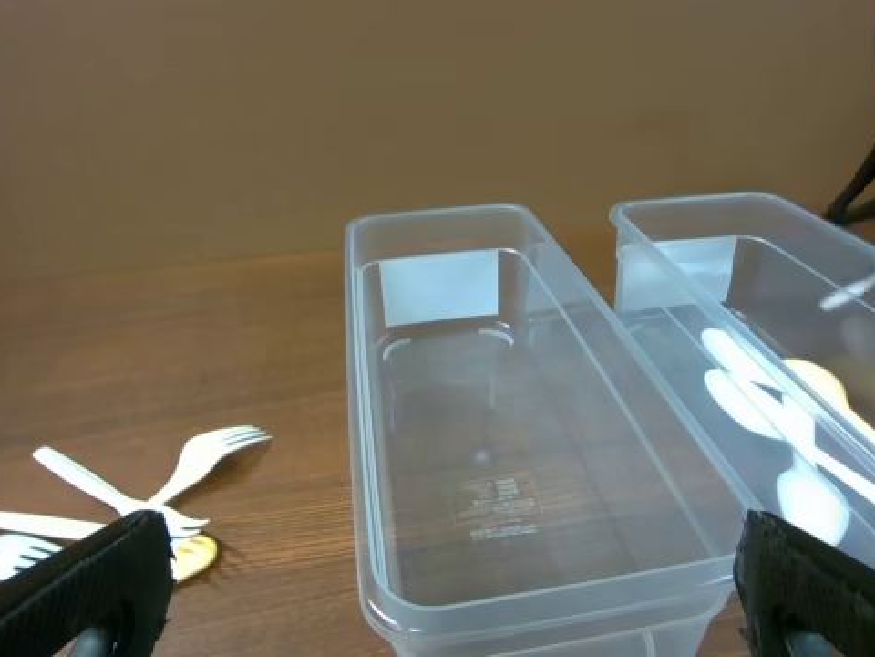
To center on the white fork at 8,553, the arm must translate left.
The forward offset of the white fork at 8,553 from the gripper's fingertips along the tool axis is 14.0 centimeters.
